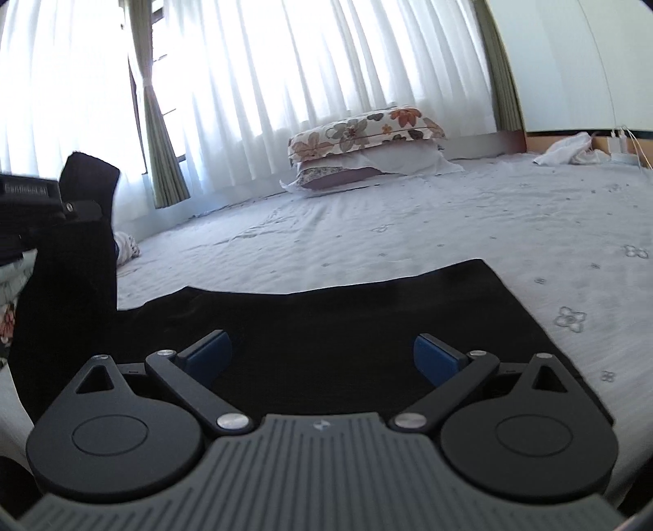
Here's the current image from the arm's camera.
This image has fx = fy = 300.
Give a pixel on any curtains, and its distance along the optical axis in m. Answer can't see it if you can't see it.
(286, 61), 1.54 m
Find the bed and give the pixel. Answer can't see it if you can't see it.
(408, 229)
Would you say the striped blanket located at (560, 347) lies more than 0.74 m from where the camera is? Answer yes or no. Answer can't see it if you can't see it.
can't see it
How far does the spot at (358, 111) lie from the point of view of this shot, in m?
around 1.60 m
